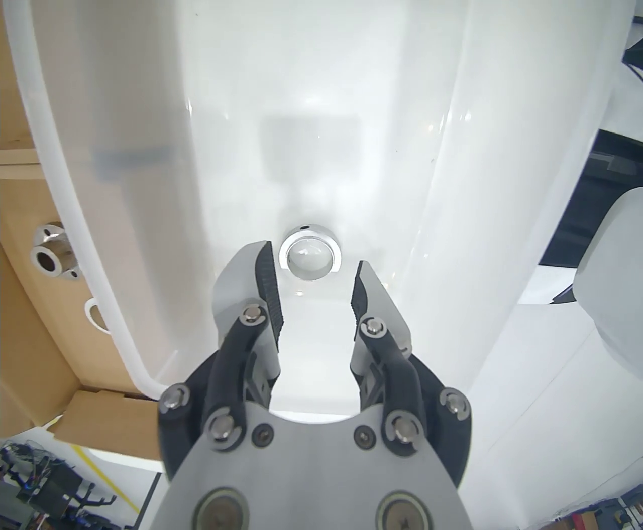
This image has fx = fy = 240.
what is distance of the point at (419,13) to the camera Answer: 4.9 inches
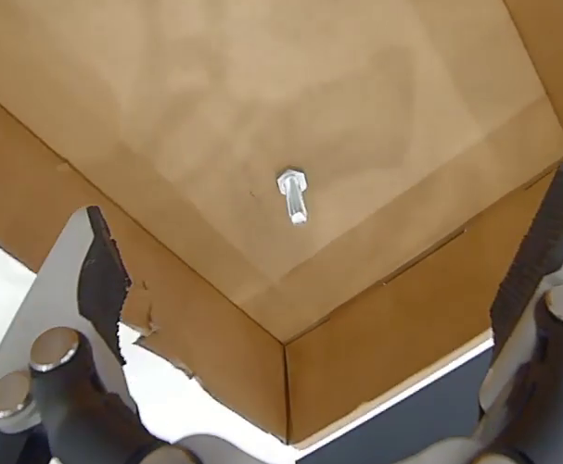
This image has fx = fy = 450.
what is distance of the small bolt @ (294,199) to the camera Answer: 8.7 inches
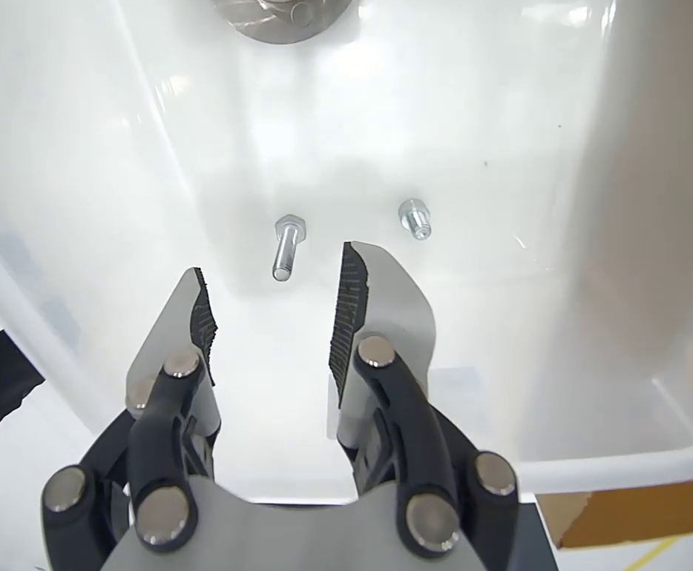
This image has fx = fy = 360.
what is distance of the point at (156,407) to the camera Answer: 2.8 inches
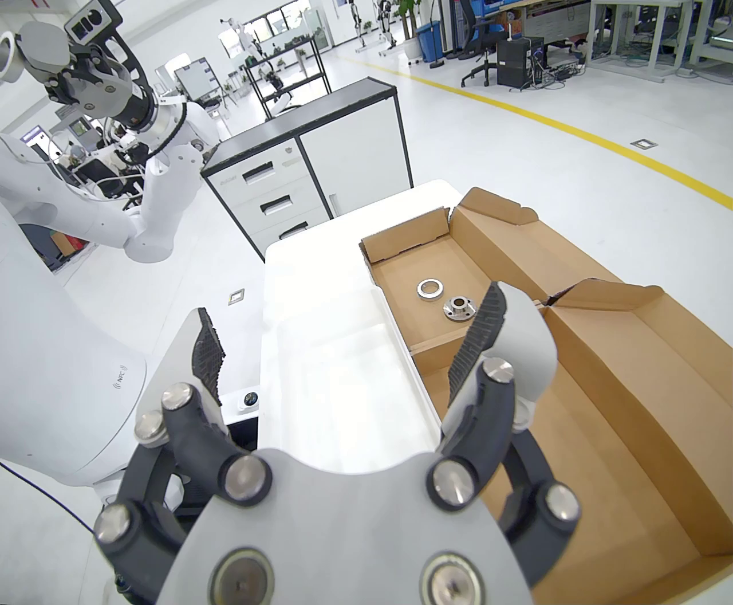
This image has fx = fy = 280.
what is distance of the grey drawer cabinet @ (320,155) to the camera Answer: 39.0 inches
